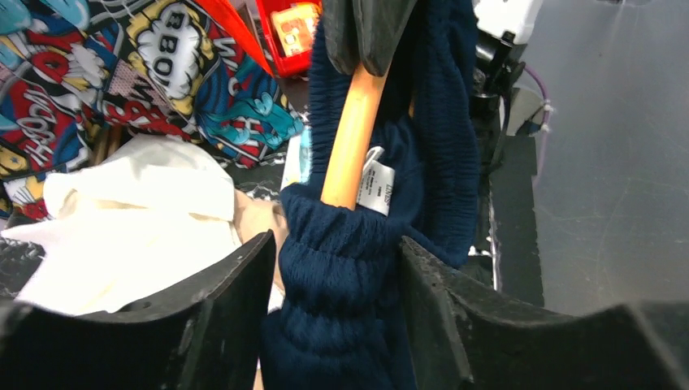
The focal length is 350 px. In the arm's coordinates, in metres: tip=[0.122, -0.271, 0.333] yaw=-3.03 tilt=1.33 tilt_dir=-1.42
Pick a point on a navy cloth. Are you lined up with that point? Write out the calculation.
Navy cloth: at (333, 341)
Where the gripper would land if lowered straight down: (332, 240)
Gap right in the picture ≈ 0.005 m
Gap up in the picture ≈ -0.042 m
Picture right, in the arm's axes = (cos(yaw), sin(yaw)) = (cos(-3.03), sin(-3.03)) = (-0.994, -0.111)
Picture up, in the arm's axes = (-sin(yaw), cos(yaw)) = (0.111, -0.994)
Move = gap right · picture right + gap up · picture up = 0.005 · (-0.994, -0.111) + (-0.042) · (0.111, -0.994) = (-0.010, 0.041) m
Target = tip + move = (0.122, -0.271) + (-0.010, 0.041) = (0.112, -0.230) m
Distance to move = √((-0.010)² + 0.041²) = 0.042 m
Lined up (within 0.02 m)? 0.042 ≥ 0.02, so no
